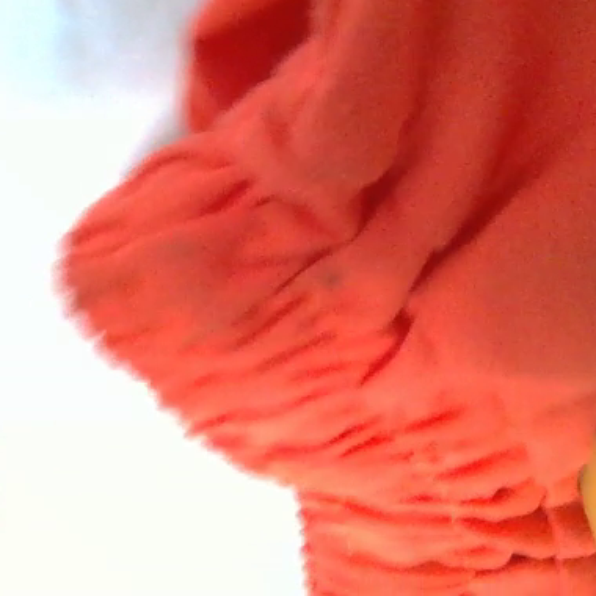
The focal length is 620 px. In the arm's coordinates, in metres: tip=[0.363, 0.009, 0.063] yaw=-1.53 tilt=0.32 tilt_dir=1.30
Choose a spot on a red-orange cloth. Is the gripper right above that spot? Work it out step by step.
Red-orange cloth: pixel (461, 223)
Spot straight below the gripper: (298, 431)
Gap right in the image ≈ 0.021 m
Gap up in the image ≈ 0.035 m
Image right, in the arm's axes = (cos(yaw), sin(yaw)) = (cos(-1.53), sin(-1.53)) = (0.041, -0.999)
Image up, in the arm's axes = (-sin(yaw), cos(yaw)) = (0.999, 0.041)
Move = gap right × image right + gap up × image up = 0.021 × (0.041, -0.999) + 0.035 × (0.999, 0.041) = (0.036, -0.020) m
New position = tip + move = (0.363, 0.009) + (0.036, -0.020) = (0.399, -0.011) m
Distance to move = √(0.036² + (-0.020)²) = 0.041 m
Lined up (within 0.02 m)? 0.041 ≥ 0.02, so no
